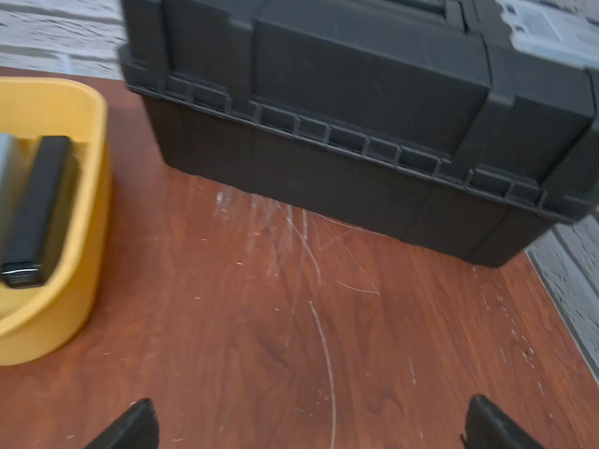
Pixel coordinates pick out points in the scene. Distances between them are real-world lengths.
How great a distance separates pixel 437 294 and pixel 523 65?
0.186 m

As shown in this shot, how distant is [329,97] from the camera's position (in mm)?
240

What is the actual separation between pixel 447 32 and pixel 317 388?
0.850 ft

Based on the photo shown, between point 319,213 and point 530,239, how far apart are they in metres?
0.202

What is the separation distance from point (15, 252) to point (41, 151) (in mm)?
106

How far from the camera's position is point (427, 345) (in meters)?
0.261

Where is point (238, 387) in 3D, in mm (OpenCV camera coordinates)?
(-44, 112, 227)

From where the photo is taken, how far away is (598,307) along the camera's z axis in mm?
328

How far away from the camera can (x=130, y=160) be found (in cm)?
35.4

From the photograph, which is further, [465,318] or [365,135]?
[465,318]

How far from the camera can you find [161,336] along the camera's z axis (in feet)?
0.800

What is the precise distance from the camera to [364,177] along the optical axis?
0.915ft

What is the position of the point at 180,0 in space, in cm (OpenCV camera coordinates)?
(-8.0, -14.3, 22.6)

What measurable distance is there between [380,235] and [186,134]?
21.3 cm

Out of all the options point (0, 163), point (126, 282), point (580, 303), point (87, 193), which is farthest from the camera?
point (580, 303)

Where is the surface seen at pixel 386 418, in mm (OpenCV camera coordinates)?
(65, 135, 224)

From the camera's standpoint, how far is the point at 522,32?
0.779 ft

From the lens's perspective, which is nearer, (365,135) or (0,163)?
(365,135)

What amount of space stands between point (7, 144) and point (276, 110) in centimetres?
25.3

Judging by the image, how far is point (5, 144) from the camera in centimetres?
30.4

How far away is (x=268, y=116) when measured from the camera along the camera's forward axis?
0.260 metres

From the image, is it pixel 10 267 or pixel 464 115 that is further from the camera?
pixel 10 267

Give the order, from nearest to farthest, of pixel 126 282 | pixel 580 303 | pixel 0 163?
pixel 126 282 < pixel 0 163 < pixel 580 303
